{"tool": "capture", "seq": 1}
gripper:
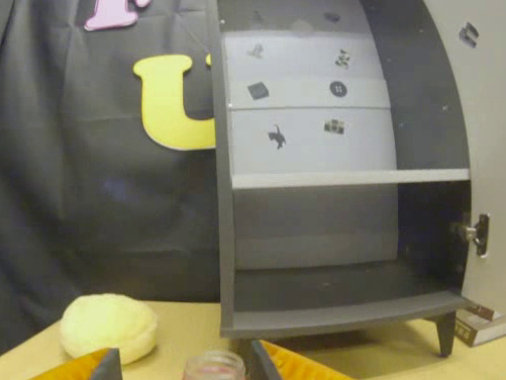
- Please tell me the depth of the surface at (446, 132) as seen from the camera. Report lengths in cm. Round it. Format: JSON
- {"estimate_cm": 49}
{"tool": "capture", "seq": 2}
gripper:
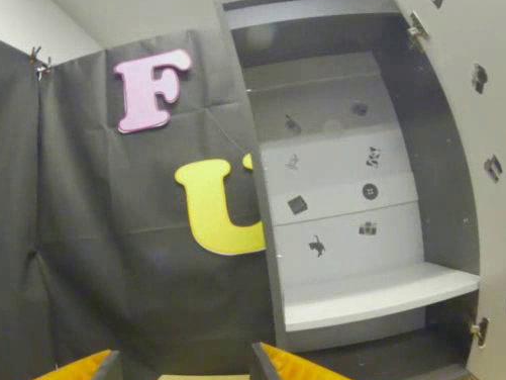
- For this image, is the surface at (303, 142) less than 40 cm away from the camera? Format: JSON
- {"estimate": false}
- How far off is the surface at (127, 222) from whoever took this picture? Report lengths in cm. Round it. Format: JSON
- {"estimate_cm": 97}
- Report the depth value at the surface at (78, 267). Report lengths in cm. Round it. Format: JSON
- {"estimate_cm": 93}
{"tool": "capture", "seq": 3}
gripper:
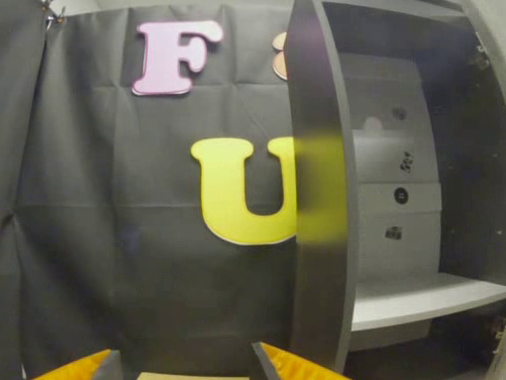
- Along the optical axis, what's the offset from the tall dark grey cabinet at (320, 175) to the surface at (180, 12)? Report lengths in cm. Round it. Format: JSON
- {"estimate_cm": 47}
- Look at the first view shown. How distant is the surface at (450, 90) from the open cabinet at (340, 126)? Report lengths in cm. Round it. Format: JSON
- {"estimate_cm": 29}
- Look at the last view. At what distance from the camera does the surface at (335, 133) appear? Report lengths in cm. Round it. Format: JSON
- {"estimate_cm": 46}
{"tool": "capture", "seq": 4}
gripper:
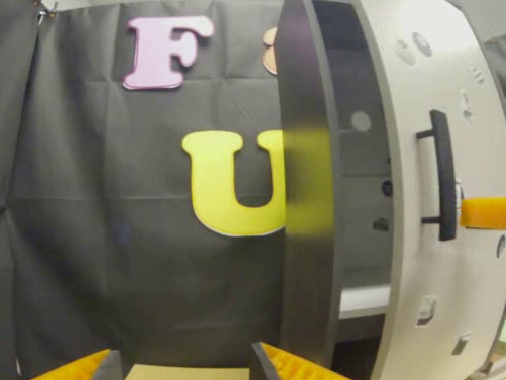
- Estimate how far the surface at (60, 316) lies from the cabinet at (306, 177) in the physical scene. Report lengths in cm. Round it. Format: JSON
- {"estimate_cm": 82}
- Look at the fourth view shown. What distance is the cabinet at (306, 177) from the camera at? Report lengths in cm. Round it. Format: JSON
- {"estimate_cm": 59}
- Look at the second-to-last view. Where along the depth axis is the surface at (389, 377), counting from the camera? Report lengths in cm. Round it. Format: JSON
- {"estimate_cm": 56}
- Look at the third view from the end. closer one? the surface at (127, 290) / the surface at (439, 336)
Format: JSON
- {"estimate": "surface at (439, 336)"}
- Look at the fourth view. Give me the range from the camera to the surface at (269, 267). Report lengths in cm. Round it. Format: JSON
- {"estimate_cm": 87}
